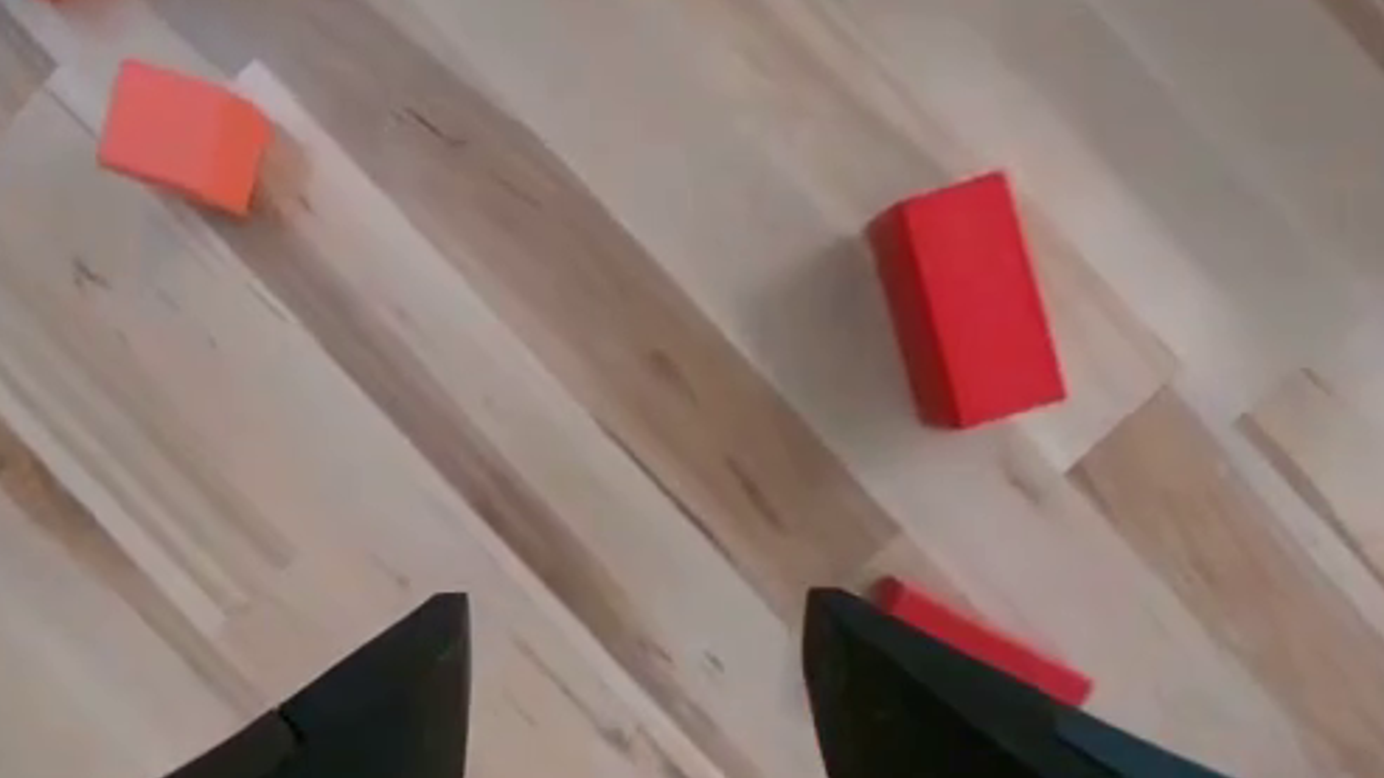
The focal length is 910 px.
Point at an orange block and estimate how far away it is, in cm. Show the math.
Location: (186, 133)
Edges: (166, 187), (203, 81)
Apparent size = sqrt((203 - 166)^2 + (187 - 81)^2) = 112 px
Physical size ≈ 3.0 cm
Depth = focal length * physical size / apparent size = 910 * 3.0 / 112 = 24.4 cm
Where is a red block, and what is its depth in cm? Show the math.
Location: (953, 259)
Edges: (934, 192), (997, 417)
Apparent size = sqrt((997 - 934)^2 + (417 - 192)^2) = 234 px
Physical size ≈ 5.9 cm
Depth = focal length * physical size / apparent size = 910 * 5.9 / 234 = 22.9 cm
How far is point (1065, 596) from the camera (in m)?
0.263
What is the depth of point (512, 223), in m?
0.265
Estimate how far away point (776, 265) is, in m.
0.261
